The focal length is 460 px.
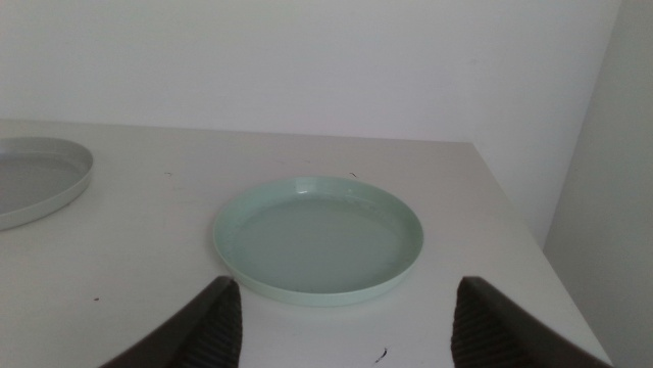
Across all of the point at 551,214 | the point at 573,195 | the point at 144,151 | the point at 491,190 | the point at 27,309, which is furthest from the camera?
the point at 551,214

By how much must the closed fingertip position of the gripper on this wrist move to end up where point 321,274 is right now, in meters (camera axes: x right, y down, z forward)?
(-0.011, 0.044, 0.263)

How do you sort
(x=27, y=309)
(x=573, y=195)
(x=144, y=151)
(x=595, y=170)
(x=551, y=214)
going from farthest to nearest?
1. (x=551, y=214)
2. (x=573, y=195)
3. (x=595, y=170)
4. (x=144, y=151)
5. (x=27, y=309)

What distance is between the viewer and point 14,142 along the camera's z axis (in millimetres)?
544

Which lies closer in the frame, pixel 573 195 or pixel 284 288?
pixel 284 288

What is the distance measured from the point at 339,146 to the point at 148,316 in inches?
13.99

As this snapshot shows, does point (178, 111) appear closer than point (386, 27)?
No

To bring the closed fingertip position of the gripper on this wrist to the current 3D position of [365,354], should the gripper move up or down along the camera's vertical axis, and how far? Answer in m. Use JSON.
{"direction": "down", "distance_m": 0.084}

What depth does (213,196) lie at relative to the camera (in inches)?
19.30

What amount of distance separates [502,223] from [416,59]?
0.248 meters

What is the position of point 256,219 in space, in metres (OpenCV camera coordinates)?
(-0.068, 0.035, 0.448)

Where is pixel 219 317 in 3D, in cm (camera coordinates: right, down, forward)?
(-2.2, 2.8, 9.5)

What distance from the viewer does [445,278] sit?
1.270 feet

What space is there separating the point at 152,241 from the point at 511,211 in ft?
1.183

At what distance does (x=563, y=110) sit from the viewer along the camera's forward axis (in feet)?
2.078

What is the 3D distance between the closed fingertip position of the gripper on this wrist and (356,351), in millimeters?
213

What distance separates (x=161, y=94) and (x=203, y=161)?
13.8 centimetres

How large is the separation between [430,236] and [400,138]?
0.244m

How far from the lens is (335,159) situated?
585 millimetres

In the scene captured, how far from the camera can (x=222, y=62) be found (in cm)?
60.7

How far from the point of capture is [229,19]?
1.903 ft

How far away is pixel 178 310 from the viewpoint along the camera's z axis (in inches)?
13.41

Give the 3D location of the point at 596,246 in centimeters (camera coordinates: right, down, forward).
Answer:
(35.3, 8.4, 60.8)

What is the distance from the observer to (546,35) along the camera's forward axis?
584 millimetres

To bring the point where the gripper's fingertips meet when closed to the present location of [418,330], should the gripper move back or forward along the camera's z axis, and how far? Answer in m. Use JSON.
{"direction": "forward", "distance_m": 0.214}

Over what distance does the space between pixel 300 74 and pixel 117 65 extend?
24.1 centimetres

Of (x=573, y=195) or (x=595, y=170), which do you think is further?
(x=573, y=195)
